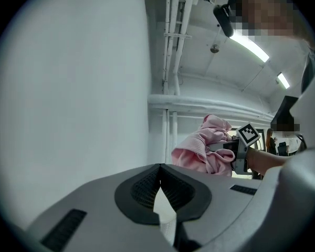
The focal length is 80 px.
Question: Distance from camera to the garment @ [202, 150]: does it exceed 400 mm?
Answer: no

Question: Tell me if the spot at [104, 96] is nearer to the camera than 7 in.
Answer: no

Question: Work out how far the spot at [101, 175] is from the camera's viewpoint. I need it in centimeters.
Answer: 27.3

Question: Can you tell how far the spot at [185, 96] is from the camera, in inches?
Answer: 48.2

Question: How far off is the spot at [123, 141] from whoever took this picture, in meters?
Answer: 0.507

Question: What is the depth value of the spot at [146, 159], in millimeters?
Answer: 1359

